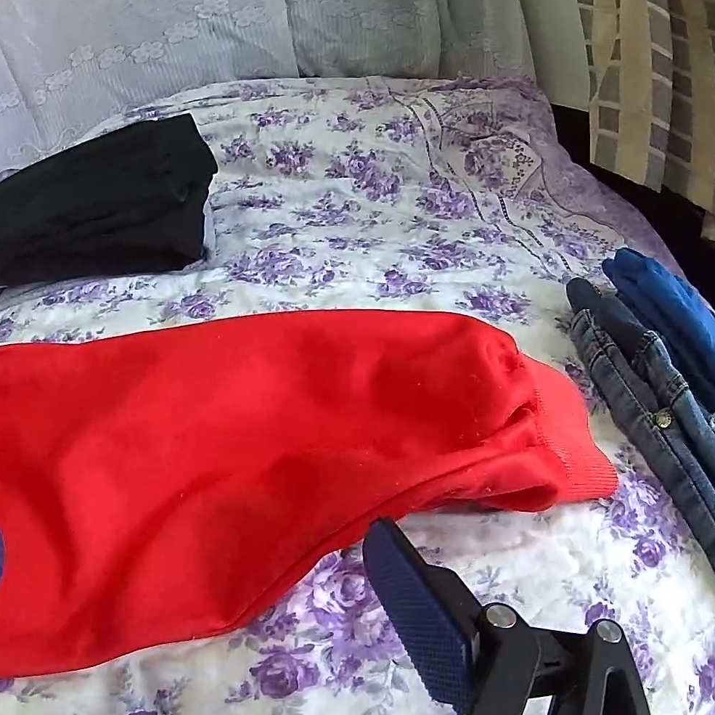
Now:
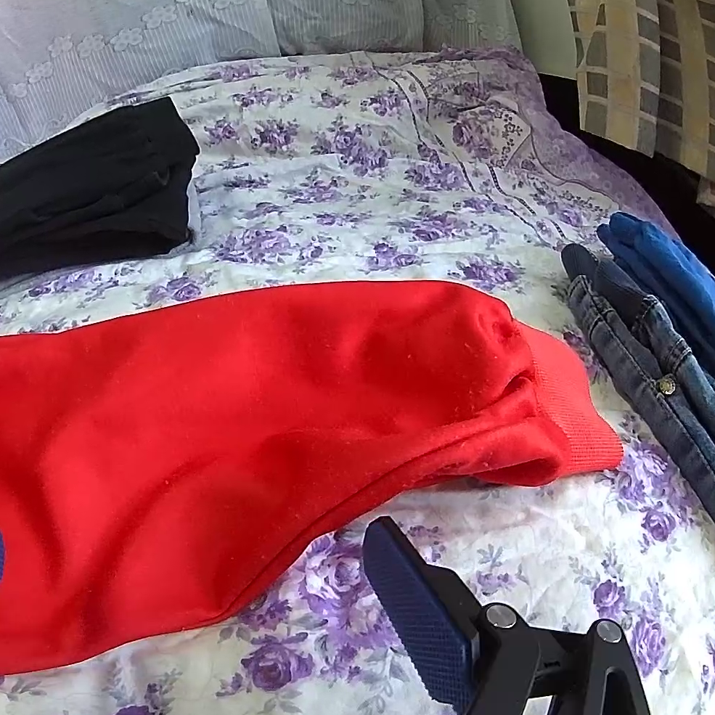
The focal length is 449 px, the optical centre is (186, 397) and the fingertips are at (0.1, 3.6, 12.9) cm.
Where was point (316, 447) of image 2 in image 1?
[326, 468]
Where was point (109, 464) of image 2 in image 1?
[125, 475]
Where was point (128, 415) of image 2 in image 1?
[144, 428]
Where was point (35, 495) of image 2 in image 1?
[50, 503]
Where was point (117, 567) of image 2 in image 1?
[129, 575]
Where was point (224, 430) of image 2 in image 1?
[237, 447]
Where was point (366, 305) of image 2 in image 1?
[379, 333]
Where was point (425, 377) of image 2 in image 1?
[433, 404]
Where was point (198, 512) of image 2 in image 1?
[210, 526]
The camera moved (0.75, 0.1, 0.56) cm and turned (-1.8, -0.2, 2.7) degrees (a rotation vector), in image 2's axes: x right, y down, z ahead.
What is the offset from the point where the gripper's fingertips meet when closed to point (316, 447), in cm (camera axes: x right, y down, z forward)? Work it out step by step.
In image 1: (326, 468)
Lens distortion: too large to triangulate
Depth: about 13.8 cm
Right of the camera = (x - centre x) * depth / focal length = (316 - 186) * 13.8 / 449 = 4.0 cm
Down from the camera = (y - centre y) * depth / focal length = (447 - 397) * 13.8 / 449 = 1.5 cm
From the fingertips = (right, down, depth) - fingertips = (4.0, 1.5, 13.8) - (0.1, 3.6, 12.9) = (3.9, -2.1, 0.9) cm
Would closing now pinch that exact spot? maybe
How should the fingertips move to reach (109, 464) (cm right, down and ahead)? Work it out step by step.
In image 1: (125, 475)
Lens distortion: small
Corrected for the turn = (125, 475) rotated by (1.8, 0.2, -2.7) degrees = (130, 463)
Disparity in x = 130 - 109 = 21 px
Pixels from centre = 130 - 186 = -56 px
Depth = (focal length * move right - pixels from centre * move ahead) / disparity = (449 * 0.75 - (-56) * 0.56) / 21 = (336.75 - (-31.36)) / 21 = 368.11 / 21 = 17.5 cm
Right of the camera = (x - centre x) * depth / focal length = (109 - 186) * 17.5 / 449 = -3.0 cm
Down from the camera = (y - centre y) * depth / focal length = (464 - 397) * 17.5 / 449 = 2.6 cm
From the fingertips = (right, down, depth) - fingertips = (-3.0, 2.6, 17.5) - (0.1, 3.6, 12.9) = (-3.1, -1.0, 4.6) cm
Would closing now pinch that exact spot? no
